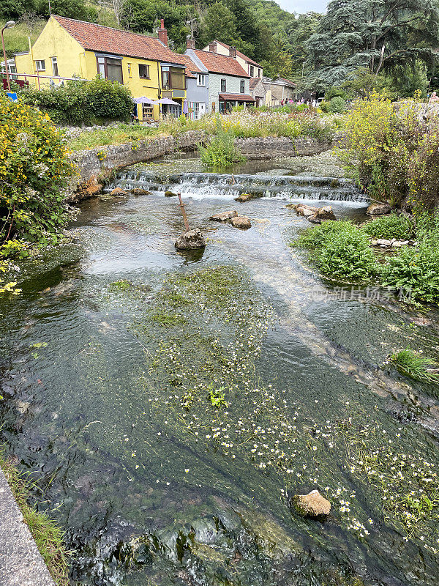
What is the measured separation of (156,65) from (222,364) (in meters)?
40.1

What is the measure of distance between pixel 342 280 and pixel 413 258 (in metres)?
1.49

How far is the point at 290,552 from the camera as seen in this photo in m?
3.34

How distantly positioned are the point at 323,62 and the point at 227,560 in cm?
5480

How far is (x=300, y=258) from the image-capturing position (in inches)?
382

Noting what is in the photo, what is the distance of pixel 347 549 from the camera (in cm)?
339

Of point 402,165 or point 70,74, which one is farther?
point 70,74

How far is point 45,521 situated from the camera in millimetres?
3436

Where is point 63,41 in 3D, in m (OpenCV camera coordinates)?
(-12.50, -20.12, 31.22)

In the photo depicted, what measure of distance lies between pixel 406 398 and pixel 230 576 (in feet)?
10.5

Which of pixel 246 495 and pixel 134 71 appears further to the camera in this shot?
pixel 134 71

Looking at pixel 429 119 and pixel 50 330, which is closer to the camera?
pixel 50 330

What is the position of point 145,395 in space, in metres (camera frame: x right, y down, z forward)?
(-0.98, 1.35, 5.14)

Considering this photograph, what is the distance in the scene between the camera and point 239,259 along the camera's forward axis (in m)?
9.61

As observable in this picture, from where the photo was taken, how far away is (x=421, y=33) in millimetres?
43156

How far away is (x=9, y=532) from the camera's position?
273 cm

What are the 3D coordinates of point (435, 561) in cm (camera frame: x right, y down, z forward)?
(184, 228, 331)

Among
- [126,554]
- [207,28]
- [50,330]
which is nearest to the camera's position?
[126,554]

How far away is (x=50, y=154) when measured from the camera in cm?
984

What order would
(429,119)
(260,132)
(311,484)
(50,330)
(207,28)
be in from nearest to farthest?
(311,484), (50,330), (429,119), (260,132), (207,28)

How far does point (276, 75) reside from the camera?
69.1 m

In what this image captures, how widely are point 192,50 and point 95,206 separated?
138ft

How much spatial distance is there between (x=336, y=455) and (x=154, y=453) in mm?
2006
